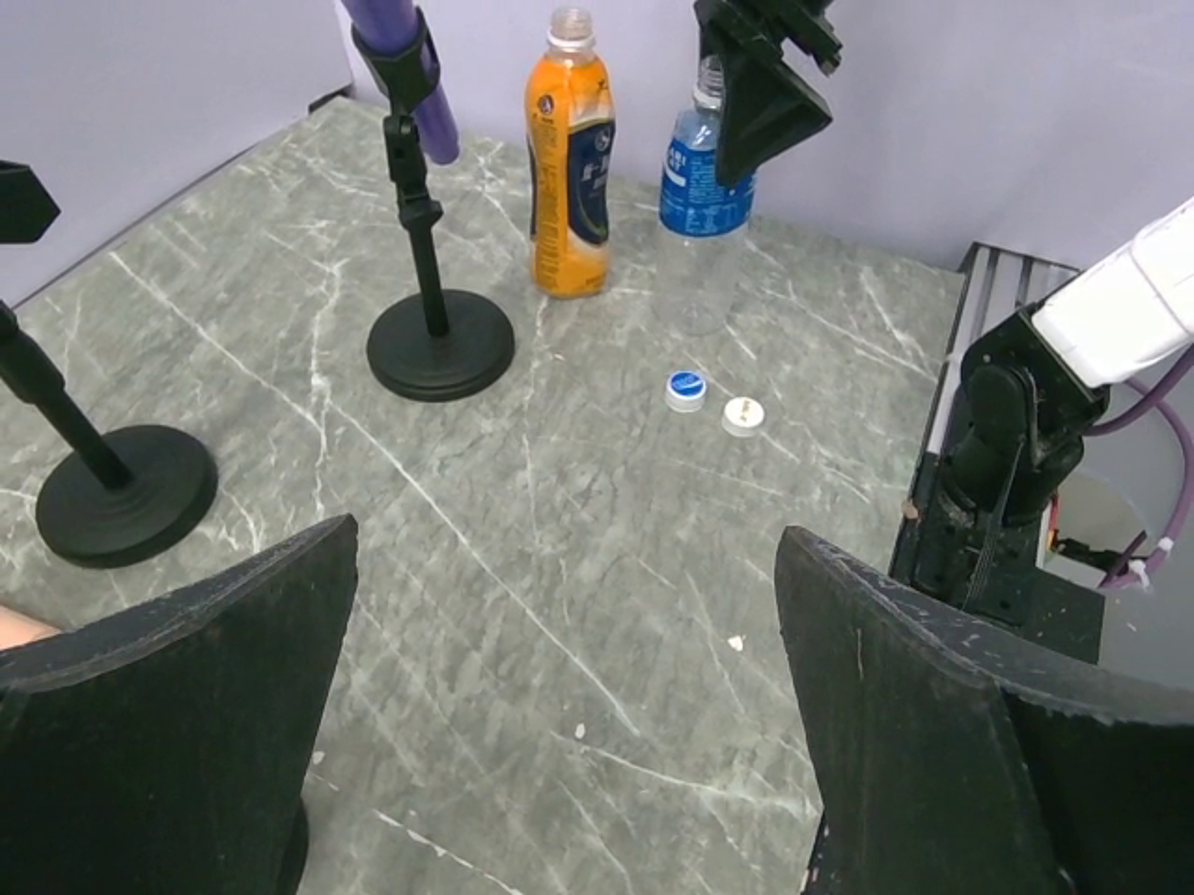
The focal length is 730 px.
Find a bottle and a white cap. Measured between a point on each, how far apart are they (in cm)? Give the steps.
Bottle: at (569, 101), depth ≈ 48.8 cm
White cap: at (743, 414), depth ≈ 53.3 cm
Gap in the image plane ≈ 24.3 cm
Depth gap = 53.3 - 48.8 = 4.5 cm
Total distance = √(gap in the image plane² + depth gap²) = √(24.3² + 4.5²) = 24.7 cm
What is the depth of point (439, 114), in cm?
48.8
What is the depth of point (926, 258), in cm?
70.9
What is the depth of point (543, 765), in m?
0.393
